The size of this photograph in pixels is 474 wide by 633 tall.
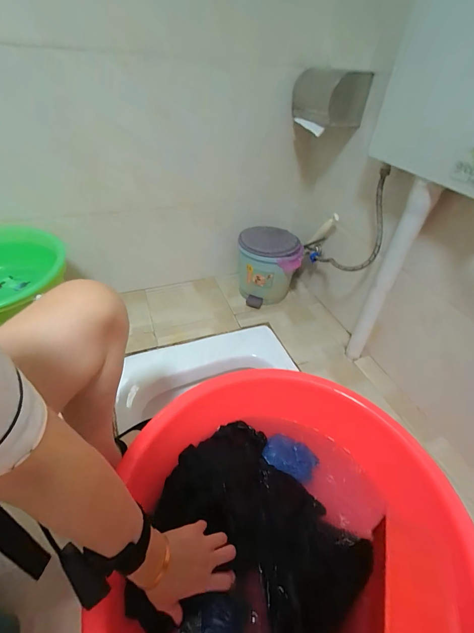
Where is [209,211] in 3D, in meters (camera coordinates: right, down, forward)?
(-0.107, -0.401, 1.109)

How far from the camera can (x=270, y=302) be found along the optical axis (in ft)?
3.793

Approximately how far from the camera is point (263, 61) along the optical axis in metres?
0.873

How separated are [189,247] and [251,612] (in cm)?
104.9

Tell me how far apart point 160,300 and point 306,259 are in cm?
62.3

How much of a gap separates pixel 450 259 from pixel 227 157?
92.9 cm

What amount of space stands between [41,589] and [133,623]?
0.721 ft

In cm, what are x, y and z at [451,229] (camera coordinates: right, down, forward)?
(49.1, -19.9, 66.8)

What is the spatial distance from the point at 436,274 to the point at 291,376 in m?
0.468

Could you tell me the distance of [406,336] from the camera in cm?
86.7

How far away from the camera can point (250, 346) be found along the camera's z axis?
39.36 inches

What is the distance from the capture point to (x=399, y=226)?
754mm

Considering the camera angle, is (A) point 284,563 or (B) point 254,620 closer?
(B) point 254,620

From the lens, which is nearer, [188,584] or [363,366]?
[188,584]

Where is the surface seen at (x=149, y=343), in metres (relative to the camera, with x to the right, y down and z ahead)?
(-0.303, 0.091, 1.001)

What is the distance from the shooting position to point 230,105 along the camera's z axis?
1.009m

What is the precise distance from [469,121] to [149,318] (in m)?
1.264

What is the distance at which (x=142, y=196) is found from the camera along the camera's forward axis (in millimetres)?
1051

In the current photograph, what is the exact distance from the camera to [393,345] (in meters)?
0.906

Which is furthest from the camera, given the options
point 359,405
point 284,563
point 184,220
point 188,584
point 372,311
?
point 184,220

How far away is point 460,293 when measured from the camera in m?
0.716

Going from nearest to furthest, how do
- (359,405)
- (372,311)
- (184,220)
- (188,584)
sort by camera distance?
(188,584), (359,405), (372,311), (184,220)

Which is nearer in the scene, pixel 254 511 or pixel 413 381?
pixel 254 511
